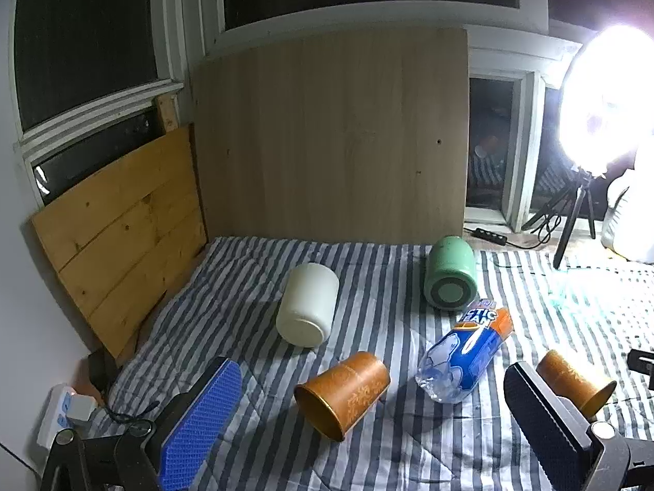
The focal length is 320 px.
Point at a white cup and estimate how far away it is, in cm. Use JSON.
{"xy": [307, 304], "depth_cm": 38.9}
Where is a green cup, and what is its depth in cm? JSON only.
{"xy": [450, 273], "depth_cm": 41.9}
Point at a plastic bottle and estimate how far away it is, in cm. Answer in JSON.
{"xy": [468, 354], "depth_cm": 31.4}
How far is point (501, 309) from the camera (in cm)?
36.1
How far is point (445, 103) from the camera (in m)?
0.47
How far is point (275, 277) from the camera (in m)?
0.53
